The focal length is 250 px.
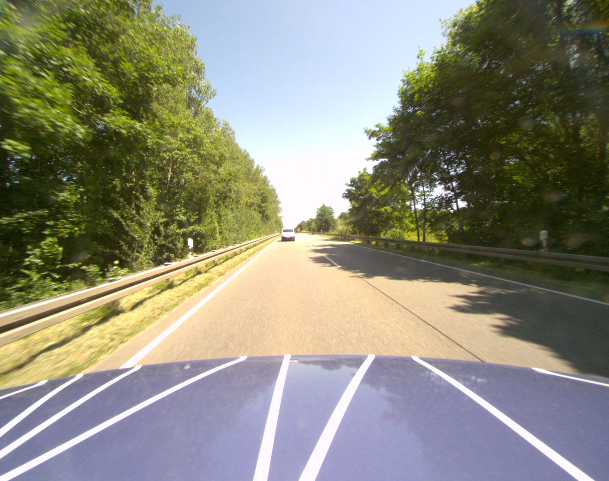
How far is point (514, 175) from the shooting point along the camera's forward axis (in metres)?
14.6

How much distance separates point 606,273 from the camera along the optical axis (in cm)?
576

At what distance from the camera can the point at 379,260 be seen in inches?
495

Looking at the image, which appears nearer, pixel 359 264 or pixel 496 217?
pixel 359 264

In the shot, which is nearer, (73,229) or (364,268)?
(73,229)

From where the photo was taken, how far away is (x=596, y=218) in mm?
8824

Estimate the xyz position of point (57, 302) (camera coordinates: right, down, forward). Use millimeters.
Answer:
(-6462, 1609, 6126)

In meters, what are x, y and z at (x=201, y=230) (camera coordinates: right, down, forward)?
(-6.87, -0.66, 16.07)

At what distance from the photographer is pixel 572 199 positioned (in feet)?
27.9

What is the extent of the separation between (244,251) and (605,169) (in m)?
16.8

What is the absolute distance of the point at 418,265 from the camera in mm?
10566

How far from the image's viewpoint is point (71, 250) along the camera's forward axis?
7.18 metres

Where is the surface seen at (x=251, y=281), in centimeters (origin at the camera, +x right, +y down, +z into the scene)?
(-173, 132, 795)

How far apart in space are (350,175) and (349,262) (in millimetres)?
23972

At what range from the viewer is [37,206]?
23.3 ft

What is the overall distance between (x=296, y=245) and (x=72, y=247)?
18.2 metres

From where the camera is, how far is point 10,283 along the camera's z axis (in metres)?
5.63

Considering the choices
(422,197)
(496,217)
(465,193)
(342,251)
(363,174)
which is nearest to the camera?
(496,217)

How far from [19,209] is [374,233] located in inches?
1120

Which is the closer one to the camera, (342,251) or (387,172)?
(342,251)

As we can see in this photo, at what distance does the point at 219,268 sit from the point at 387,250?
11502 millimetres

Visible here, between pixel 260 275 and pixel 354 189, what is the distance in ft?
84.9

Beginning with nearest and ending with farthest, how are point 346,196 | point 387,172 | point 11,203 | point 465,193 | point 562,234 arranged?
point 11,203 < point 562,234 < point 465,193 < point 387,172 < point 346,196
